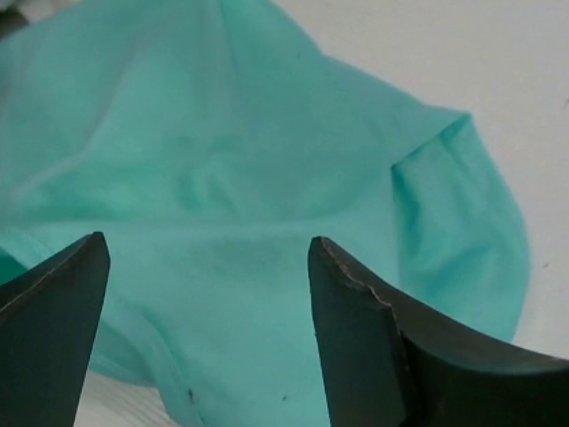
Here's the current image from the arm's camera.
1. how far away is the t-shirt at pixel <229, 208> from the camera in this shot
29.9 centimeters
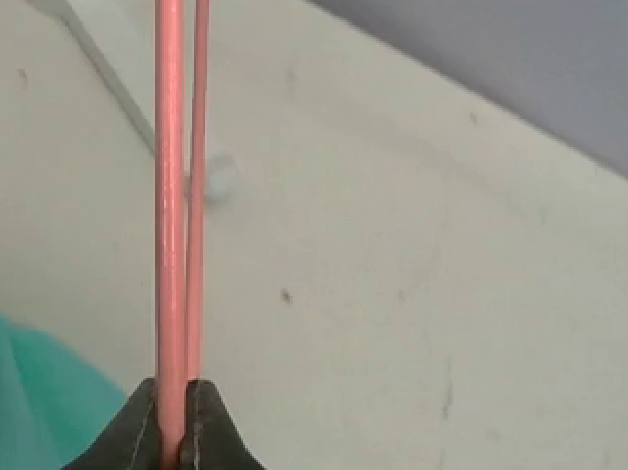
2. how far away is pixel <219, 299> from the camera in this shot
45.3 centimeters
